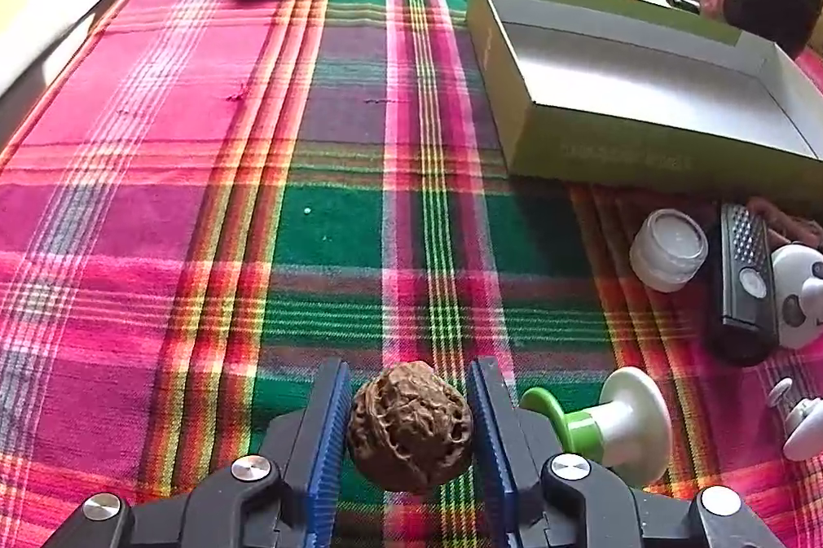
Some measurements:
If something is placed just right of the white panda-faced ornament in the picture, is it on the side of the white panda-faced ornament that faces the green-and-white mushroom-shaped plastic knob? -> no
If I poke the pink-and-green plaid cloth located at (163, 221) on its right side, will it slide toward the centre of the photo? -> no
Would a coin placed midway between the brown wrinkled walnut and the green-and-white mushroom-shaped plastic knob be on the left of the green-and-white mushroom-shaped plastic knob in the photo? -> yes
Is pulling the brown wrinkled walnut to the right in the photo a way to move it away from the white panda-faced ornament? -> no
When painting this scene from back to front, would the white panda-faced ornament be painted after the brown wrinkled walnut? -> no
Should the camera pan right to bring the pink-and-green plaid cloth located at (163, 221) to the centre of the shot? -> no
